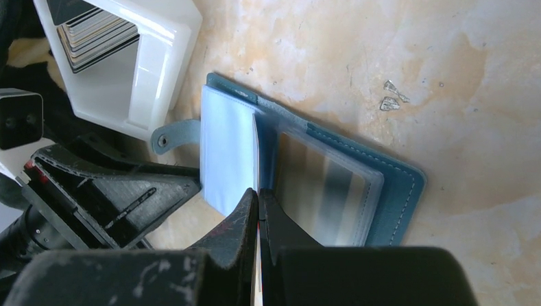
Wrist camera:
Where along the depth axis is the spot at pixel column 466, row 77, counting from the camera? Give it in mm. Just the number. 95
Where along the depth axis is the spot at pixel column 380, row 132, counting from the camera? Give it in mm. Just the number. 124
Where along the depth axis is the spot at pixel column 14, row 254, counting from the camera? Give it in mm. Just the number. 248
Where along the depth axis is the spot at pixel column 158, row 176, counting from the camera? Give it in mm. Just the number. 228
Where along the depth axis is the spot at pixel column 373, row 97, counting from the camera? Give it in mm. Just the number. 122
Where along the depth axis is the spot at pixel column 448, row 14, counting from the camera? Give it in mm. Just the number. 95
